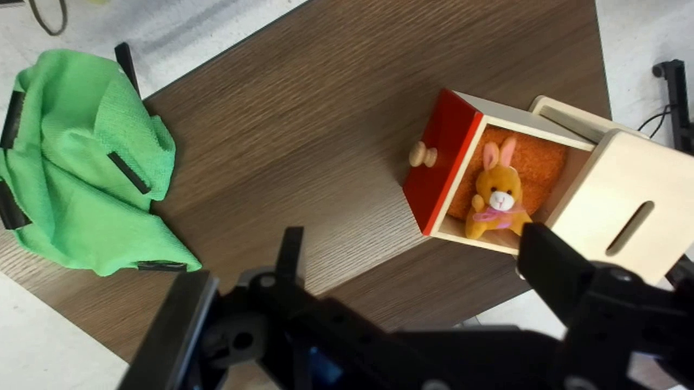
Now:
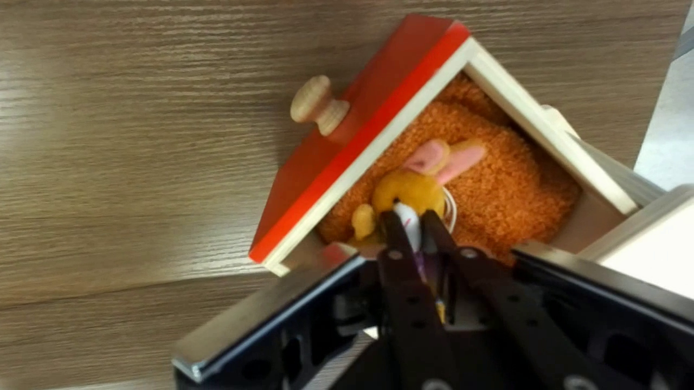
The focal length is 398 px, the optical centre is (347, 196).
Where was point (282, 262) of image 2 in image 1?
[438, 231]
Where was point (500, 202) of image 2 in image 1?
[528, 163]
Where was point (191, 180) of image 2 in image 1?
[360, 214]
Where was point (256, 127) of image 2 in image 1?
[385, 174]
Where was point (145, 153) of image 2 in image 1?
[334, 209]
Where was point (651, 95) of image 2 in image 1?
[599, 63]
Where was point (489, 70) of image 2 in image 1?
[501, 124]
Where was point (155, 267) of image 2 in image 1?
[353, 268]
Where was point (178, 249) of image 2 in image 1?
[362, 254]
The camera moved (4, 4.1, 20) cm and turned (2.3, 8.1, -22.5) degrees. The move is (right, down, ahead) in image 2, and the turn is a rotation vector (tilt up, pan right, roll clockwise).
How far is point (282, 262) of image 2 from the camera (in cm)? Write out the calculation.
In image 1: (438, 231)
Lens distortion: small
Without the rotation = (438, 231) rotated by (-2.3, -8.1, 22.5) degrees = (359, 267)
Shift in x = 359 - 282 = 77 px
Pixels from centre = 359 - 347 = 12 px
Depth = (focal length * move right - pixels from centre * move ahead) / shift = (398 * 4 - 12 * 20) / 77 = (1592 - 240) / 77 = 1352 / 77 = 17.6 cm
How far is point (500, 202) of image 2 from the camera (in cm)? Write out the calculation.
In image 1: (528, 163)
Lens distortion: small
Without the rotation = (528, 163) rotated by (-2.3, -8.1, 22.5) degrees = (461, 237)
Shift in x = 461 - 500 = -39 px
Pixels from centre = 461 - 347 = 114 px
Depth = (focal length * move right - pixels from centre * move ahead) / shift = (398 * 4 - 114 * 20) / (-39) = (1592 - 2280) / (-39) = -688 / (-39) = 17.6 cm
